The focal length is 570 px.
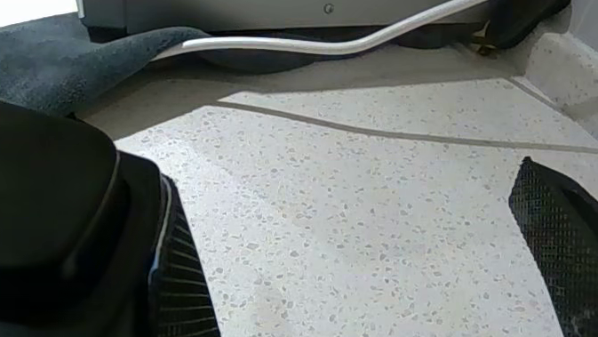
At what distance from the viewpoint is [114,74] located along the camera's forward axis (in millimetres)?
352

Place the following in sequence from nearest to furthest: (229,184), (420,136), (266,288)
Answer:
1. (266,288)
2. (229,184)
3. (420,136)

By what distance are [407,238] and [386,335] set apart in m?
0.073

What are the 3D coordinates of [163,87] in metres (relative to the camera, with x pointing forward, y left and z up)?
(0.408, 0.097, 0.057)

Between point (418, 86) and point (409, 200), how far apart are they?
5.85 inches

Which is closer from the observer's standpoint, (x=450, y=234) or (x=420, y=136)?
(x=450, y=234)

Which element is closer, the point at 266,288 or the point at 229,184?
the point at 266,288

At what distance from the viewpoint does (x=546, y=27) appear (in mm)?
511

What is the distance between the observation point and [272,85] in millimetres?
443

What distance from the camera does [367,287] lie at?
0.980 ft

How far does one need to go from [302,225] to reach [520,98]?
26.1 centimetres

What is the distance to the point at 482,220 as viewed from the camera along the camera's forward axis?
35.9 centimetres

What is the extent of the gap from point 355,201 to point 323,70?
15.8 centimetres

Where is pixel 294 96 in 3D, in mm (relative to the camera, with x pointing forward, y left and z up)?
(436, 4, 54)

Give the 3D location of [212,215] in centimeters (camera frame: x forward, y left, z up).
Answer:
(32.0, 4.9, -2.7)

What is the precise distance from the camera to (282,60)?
452 millimetres

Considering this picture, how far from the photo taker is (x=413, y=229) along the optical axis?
1.118 feet

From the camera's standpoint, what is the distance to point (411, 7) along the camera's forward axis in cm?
50.0

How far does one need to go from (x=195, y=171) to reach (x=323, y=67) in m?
0.178

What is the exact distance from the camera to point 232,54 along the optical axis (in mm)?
420

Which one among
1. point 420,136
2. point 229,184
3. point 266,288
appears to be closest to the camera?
point 266,288

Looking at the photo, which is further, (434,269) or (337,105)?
(337,105)

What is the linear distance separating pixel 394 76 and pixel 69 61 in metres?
0.262
